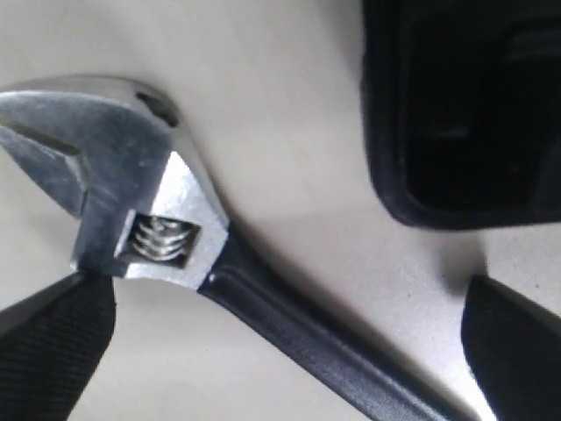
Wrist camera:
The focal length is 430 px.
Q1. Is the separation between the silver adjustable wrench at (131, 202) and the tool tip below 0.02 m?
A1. no

